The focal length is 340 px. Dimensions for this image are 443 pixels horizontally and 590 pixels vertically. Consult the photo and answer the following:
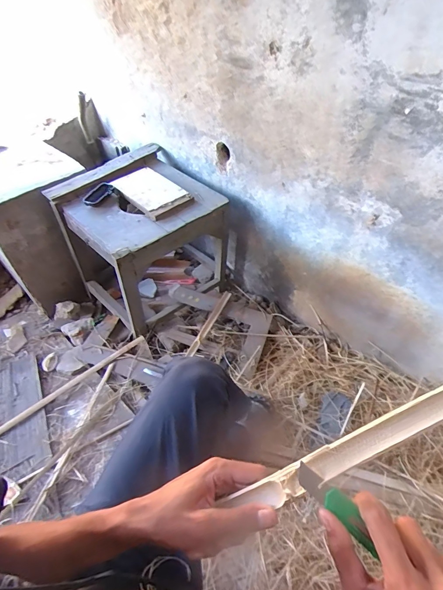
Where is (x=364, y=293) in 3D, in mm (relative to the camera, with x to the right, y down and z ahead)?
(421, -3, 1012)

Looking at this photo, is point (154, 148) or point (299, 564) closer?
point (299, 564)

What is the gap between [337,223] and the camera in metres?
0.942

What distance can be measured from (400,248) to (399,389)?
46.0 cm

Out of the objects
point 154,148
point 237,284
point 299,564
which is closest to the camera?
point 299,564

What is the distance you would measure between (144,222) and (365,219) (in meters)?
0.630

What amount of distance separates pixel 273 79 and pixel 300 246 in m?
0.464

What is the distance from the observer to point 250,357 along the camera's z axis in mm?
1174

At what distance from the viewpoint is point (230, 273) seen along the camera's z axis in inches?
56.32

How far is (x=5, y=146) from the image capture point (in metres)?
1.272

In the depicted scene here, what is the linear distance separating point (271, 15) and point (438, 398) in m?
0.842

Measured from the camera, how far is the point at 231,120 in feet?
3.333

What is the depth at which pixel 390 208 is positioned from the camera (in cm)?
81.9

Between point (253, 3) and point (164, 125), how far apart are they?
554 mm

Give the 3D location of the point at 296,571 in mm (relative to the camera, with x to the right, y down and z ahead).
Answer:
(164, 608, 755)

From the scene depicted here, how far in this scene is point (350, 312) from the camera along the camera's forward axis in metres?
1.098

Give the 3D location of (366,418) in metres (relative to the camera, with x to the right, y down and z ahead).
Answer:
(0.405, 0.346, 0.961)

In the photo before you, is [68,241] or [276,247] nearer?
[276,247]

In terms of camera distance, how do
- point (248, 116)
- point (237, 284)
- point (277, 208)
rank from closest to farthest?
point (248, 116), point (277, 208), point (237, 284)

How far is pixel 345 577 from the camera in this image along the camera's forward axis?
0.288 metres

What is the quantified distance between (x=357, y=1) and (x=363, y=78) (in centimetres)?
12.6

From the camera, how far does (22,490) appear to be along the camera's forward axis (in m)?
0.914

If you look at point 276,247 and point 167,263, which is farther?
point 167,263
